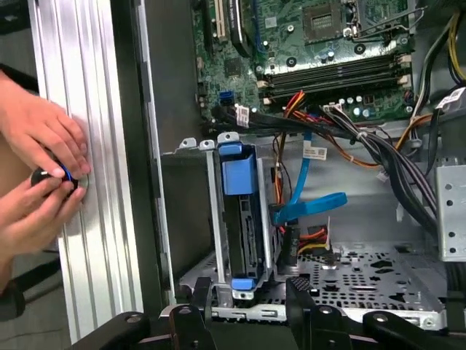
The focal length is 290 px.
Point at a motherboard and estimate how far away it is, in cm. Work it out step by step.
Pixel: (340, 51)
Edge pixels: (196, 61), (411, 61)
Span in pixels = 411 − 196 = 215 px
True span ≈ 24.1 cm
Depth = focal length × true span ÷ span in pixels = 290 × 24.1 ÷ 215 = 32.5 cm
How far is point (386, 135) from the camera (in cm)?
32.1
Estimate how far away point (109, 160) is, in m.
0.447
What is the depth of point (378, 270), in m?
0.280
